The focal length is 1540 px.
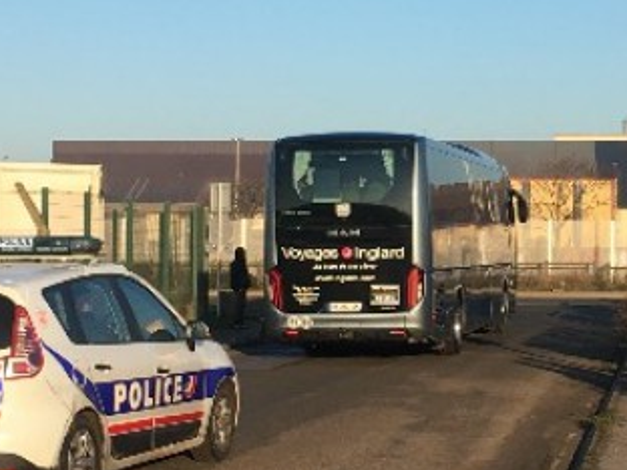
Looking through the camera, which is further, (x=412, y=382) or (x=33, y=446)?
(x=412, y=382)

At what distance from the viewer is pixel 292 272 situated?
22713mm

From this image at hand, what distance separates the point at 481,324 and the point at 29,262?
16.0 meters

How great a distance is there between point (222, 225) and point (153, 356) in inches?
980

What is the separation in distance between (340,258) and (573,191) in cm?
4801

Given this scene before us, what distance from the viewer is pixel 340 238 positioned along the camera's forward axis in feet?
73.5

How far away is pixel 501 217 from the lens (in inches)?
1199

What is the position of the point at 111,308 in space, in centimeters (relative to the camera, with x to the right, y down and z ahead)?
(-145, 53, 1127)

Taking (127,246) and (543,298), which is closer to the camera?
(127,246)

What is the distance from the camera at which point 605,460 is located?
1224 cm

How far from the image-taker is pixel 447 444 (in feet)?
45.4

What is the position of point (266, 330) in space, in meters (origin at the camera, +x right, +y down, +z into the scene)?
(-0.70, 1.43, 23.29)

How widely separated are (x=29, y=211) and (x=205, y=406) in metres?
14.5

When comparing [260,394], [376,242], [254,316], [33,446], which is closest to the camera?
[33,446]

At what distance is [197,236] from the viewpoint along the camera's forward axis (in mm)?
31422

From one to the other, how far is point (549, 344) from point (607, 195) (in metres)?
49.7

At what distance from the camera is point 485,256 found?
27891 mm

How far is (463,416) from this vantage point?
16.1 metres

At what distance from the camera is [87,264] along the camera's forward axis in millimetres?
11705

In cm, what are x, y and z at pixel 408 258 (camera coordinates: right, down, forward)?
(138, 34, 2231)

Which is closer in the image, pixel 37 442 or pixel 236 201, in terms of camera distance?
pixel 37 442

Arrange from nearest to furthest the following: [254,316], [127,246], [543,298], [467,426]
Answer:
1. [467,426]
2. [127,246]
3. [254,316]
4. [543,298]

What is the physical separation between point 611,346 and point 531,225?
3400cm
